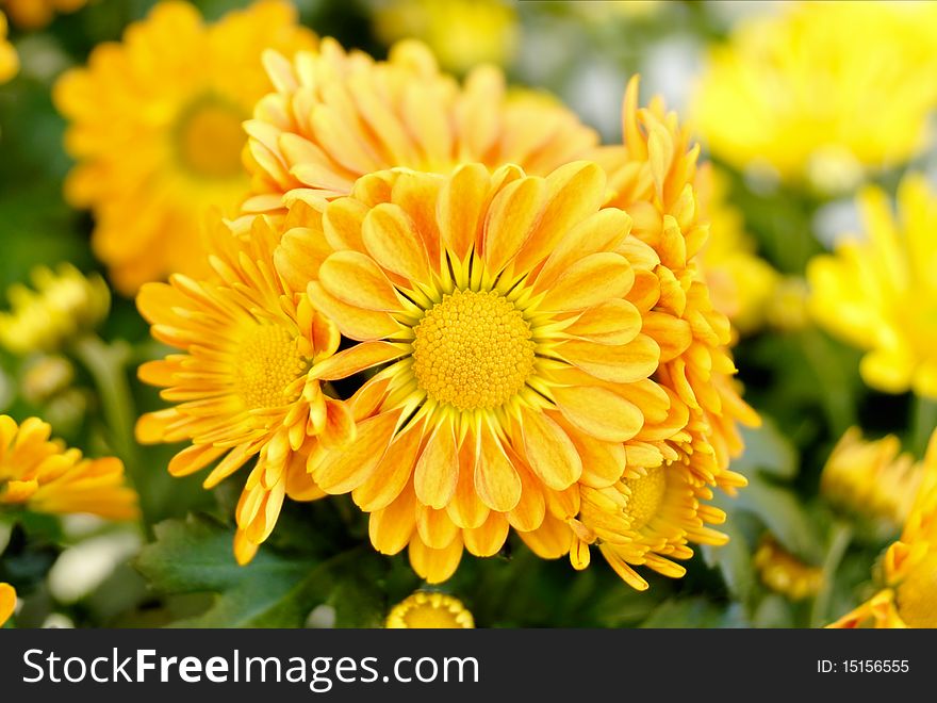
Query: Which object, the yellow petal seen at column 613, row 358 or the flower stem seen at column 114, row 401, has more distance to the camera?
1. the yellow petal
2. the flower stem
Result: 2
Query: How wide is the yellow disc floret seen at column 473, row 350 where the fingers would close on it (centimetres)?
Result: 1.7 cm
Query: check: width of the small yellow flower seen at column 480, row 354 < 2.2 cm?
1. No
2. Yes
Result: 1
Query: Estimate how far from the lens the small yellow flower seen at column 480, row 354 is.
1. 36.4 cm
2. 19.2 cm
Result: 2
